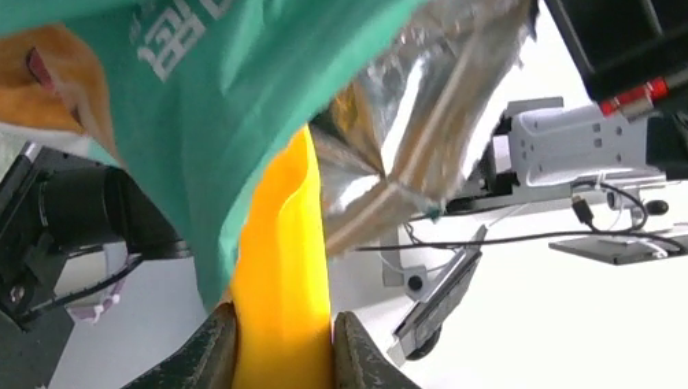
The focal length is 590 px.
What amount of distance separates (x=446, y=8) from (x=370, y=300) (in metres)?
0.825

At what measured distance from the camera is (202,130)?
0.426ft

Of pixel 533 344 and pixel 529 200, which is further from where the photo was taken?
pixel 533 344

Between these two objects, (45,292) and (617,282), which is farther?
(617,282)

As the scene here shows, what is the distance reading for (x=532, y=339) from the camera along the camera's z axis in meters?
1.088

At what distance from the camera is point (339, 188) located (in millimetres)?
192

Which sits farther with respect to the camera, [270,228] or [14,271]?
[14,271]

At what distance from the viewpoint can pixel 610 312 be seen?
108.6 cm

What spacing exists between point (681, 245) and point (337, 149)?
61.0 cm

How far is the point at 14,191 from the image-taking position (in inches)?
17.05

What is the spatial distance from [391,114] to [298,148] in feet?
0.187

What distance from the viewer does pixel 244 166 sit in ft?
0.407

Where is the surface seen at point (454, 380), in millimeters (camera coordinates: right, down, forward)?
(208, 351, 1100)

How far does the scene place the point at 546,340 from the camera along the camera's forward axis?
1091mm

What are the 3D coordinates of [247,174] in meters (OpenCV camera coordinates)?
(-0.020, -0.004, 0.124)

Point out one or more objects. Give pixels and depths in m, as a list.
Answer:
- yellow scoop [283, 247]: 0.136 m

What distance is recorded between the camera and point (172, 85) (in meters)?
0.138
